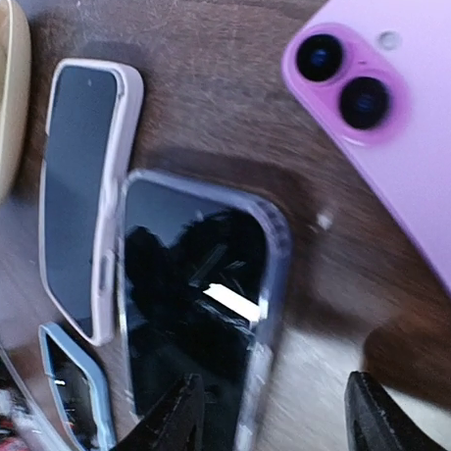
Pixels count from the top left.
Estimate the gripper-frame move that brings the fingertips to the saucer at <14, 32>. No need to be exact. That's 18 cm left, 14 cm up and 13 cm forward.
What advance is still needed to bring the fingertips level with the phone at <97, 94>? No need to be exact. Still 8 cm.
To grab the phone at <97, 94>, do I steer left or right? Left.
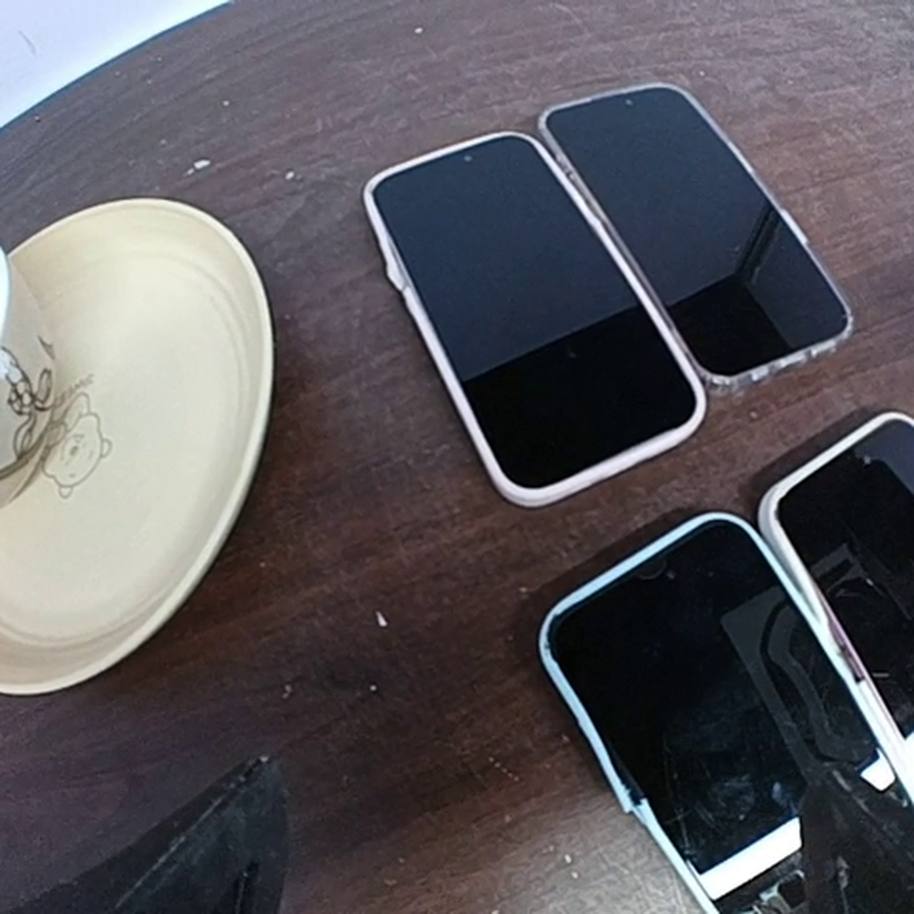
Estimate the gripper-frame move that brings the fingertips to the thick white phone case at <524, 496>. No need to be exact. That's 1 cm left, 0 cm up and 11 cm forward.
